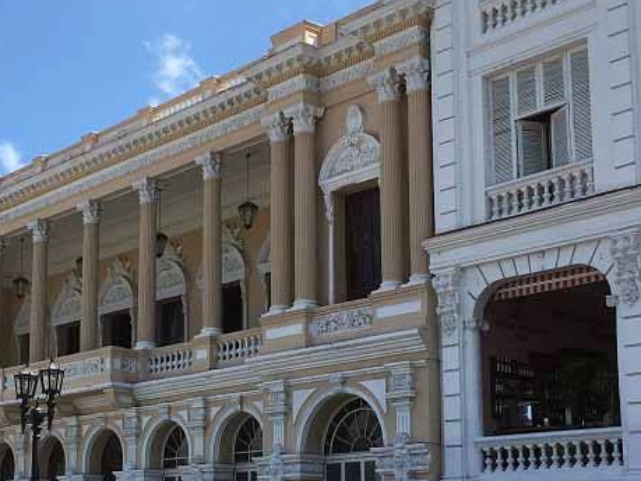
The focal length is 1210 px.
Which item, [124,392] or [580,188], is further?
[124,392]

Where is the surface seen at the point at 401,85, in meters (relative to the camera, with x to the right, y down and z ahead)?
(1.59, -3.07, 24.54)

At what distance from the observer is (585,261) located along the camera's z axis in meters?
19.8

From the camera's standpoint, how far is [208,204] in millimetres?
28379

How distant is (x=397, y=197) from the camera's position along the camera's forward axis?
77.8ft

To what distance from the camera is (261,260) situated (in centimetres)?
3067

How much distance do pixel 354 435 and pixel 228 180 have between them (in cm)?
990

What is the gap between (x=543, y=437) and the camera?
19.7m

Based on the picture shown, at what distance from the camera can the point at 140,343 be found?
96.8 ft

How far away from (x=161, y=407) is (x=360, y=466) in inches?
247

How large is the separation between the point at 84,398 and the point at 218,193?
6.22 meters

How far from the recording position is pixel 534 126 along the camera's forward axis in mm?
21608

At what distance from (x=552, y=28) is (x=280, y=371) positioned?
337 inches

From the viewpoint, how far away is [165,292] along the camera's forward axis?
110 feet

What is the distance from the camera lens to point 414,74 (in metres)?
23.8

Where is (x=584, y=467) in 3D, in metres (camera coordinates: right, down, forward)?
(4.13, 3.58, 19.17)

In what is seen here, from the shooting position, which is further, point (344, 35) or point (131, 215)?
point (131, 215)

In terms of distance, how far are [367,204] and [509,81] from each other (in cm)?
465

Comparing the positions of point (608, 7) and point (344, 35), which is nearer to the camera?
point (608, 7)

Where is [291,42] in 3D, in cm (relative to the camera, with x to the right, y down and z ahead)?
(-64, -421, 2614)

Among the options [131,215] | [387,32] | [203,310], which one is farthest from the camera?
[131,215]

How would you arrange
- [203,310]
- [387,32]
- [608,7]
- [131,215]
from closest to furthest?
[608,7] < [387,32] < [203,310] < [131,215]

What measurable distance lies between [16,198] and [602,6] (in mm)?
19345
